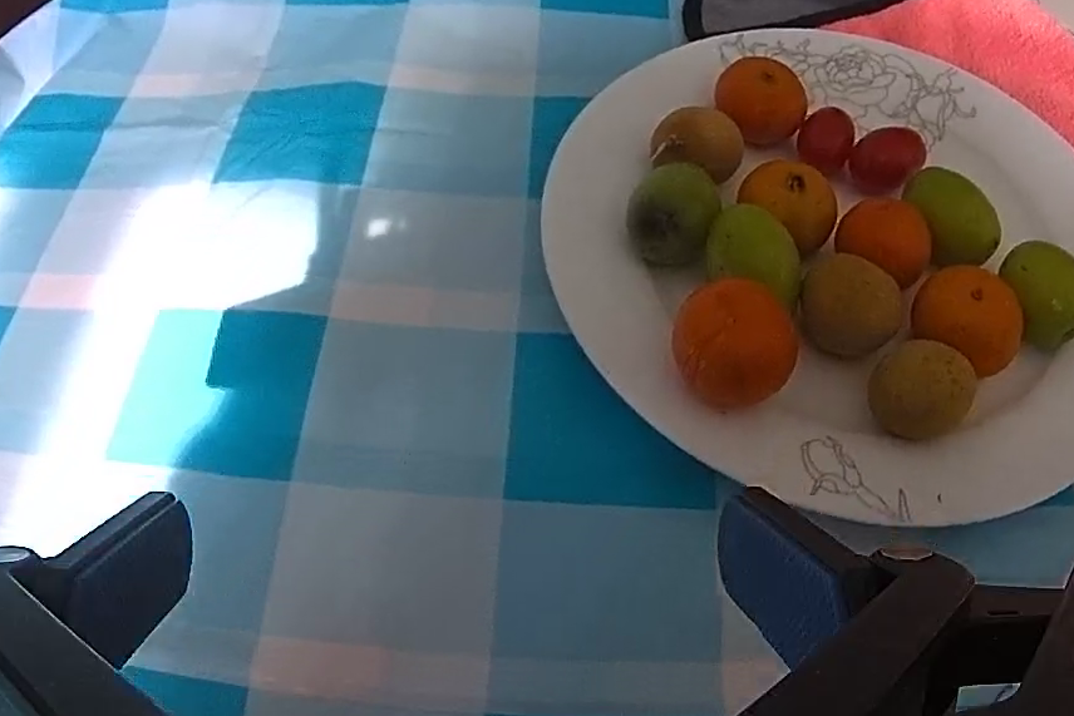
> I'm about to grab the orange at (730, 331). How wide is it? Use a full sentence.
The width of the orange at (730, 331) is 31 millimeters.
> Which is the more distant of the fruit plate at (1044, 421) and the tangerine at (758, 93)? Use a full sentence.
Of the fruit plate at (1044, 421) and the tangerine at (758, 93), the one farther from the camera is the tangerine.
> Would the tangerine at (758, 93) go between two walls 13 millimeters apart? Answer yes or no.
no
